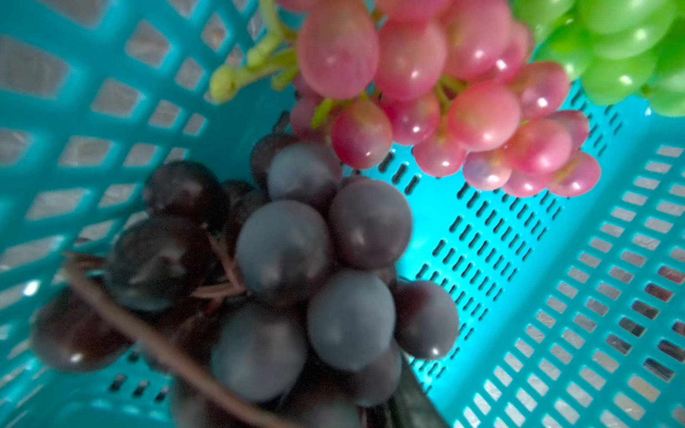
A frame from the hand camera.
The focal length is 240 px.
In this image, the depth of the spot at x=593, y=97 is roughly 10.1 centimeters.
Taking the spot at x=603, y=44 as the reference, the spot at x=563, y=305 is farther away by 7.2 centimeters.
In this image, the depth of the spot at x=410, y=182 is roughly 12.1 centimeters.
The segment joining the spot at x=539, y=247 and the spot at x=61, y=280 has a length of 23.2 centimeters.
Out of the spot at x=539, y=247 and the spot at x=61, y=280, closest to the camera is the spot at x=61, y=280.
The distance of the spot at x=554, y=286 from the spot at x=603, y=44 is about 13.5 centimeters.
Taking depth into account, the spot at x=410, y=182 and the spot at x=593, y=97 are 8.1 centimeters apart.
